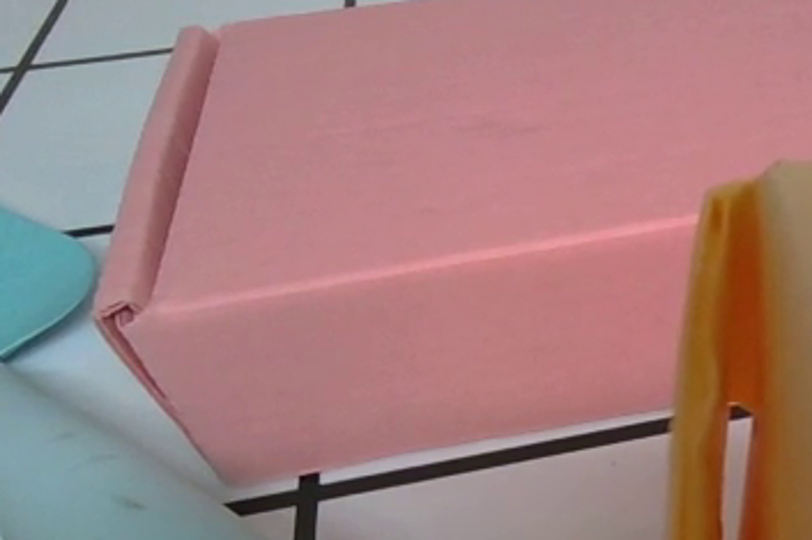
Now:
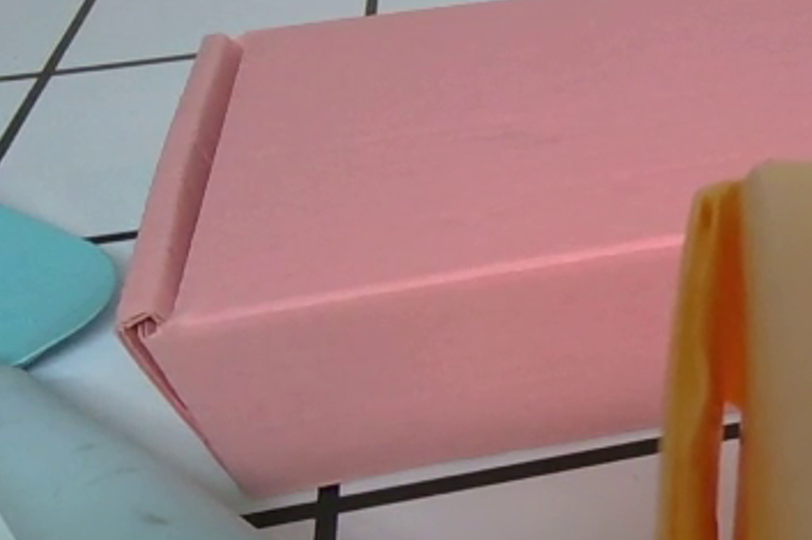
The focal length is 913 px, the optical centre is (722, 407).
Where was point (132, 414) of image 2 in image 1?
[111, 406]
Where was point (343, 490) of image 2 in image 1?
[324, 478]
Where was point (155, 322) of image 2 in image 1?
[132, 311]
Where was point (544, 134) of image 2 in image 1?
[521, 123]
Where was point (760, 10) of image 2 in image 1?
[736, 1]
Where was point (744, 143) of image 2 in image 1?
[719, 132]
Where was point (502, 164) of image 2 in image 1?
[479, 153]
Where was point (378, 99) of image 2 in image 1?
[355, 90]
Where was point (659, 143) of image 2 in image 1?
[635, 132]
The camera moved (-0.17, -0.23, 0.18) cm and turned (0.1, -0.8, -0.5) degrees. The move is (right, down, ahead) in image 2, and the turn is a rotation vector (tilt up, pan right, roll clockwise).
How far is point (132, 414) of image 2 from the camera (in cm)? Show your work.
In image 1: (111, 406)
Lens distortion: too large to triangulate
Depth by eye ≈ 18.1 cm
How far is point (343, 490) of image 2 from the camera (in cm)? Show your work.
In image 1: (324, 478)
Lens distortion: small
With the camera's turn undone = (324, 478) rotated by (-0.1, 0.8, 0.5) degrees = (338, 476)
Shift in y = 476 - 490 = -14 px
Pixels from centre = 476 - 407 = 69 px
Depth = (focal length × move down - pixels from centre × move ahead) / shift = (913 × (-0.23) - 69 × 0.18) / (-14) = (-209.99 - 12.42) / (-14) = -222.41 / (-14) = 15.9 cm
